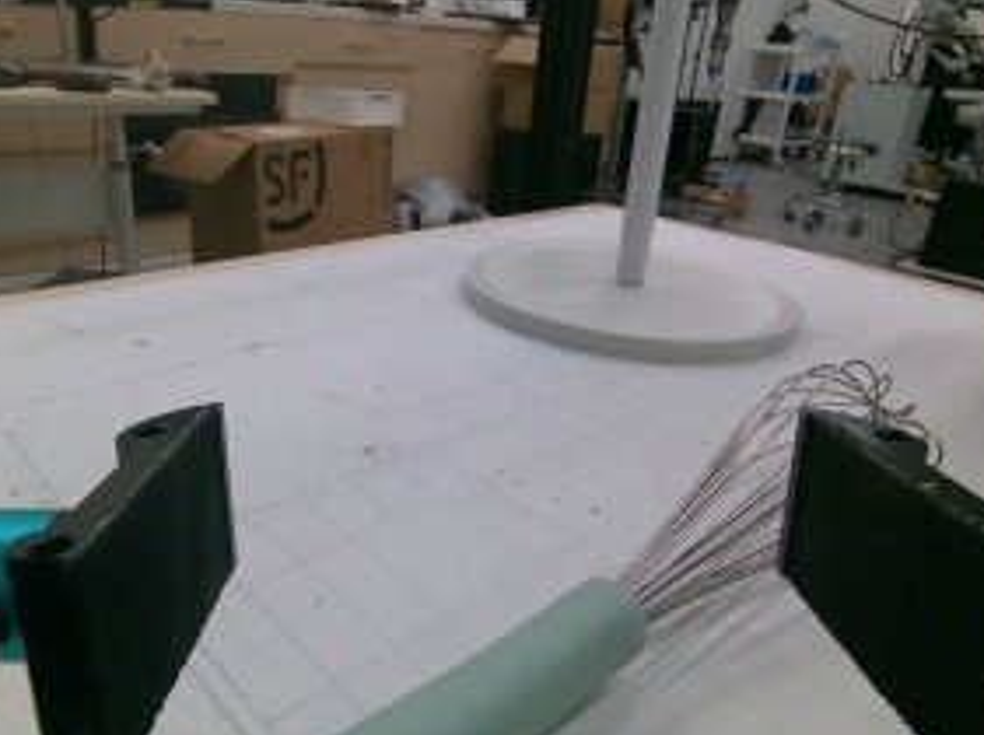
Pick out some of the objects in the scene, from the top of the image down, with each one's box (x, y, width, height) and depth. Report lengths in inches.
1. wooden drawer cabinet: [98, 10, 207, 64], 93.6 in
2. wooden drawer cabinet: [294, 21, 126, 45], 108.3 in
3. wooden drawer cabinet: [406, 28, 98, 172], 125.6 in
4. brown cardboard box: [494, 35, 129, 101], 125.5 in
5. brown cardboard box: [151, 122, 241, 140], 71.6 in

